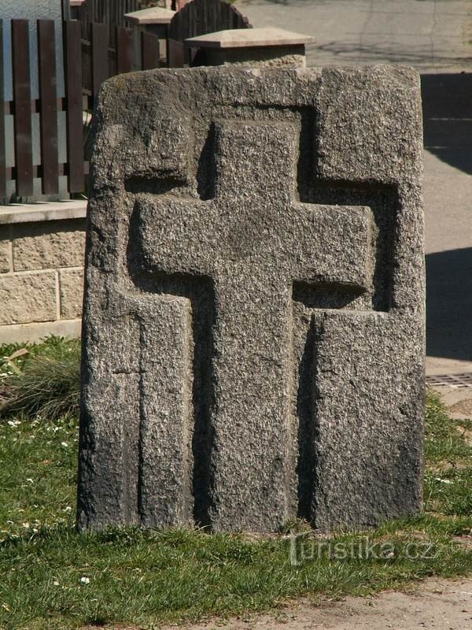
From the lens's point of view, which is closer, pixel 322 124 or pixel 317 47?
pixel 322 124

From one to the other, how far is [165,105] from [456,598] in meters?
1.90

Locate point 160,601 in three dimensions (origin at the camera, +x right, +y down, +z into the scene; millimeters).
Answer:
(-229, 870, 6219)

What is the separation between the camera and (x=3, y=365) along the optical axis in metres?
12.6

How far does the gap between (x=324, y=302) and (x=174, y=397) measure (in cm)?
62

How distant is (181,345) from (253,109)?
851mm

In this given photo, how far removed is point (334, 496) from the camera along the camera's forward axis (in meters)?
7.16

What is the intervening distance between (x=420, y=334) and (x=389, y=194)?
1.61ft

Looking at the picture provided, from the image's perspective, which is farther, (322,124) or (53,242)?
(53,242)

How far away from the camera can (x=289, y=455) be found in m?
7.21

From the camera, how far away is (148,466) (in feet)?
23.4

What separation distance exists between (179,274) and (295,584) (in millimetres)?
1232

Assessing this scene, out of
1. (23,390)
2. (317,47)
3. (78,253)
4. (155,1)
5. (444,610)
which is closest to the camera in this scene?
(444,610)

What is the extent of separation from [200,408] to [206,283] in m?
0.44

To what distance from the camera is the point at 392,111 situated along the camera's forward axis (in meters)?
6.84

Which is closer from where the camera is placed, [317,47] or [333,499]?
[333,499]

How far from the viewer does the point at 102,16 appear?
2750 cm

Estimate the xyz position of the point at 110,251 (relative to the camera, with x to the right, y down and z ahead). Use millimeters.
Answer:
(-426, -215, 6945)

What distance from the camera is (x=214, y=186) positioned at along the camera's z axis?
6.99 metres

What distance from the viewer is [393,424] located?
707cm

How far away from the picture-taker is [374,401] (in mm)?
7047

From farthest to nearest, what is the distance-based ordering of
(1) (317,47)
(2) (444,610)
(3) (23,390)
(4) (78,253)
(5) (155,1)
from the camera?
(1) (317,47)
(5) (155,1)
(4) (78,253)
(3) (23,390)
(2) (444,610)

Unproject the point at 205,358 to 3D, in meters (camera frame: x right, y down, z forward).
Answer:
(-0.11, 0.15, 7.14)
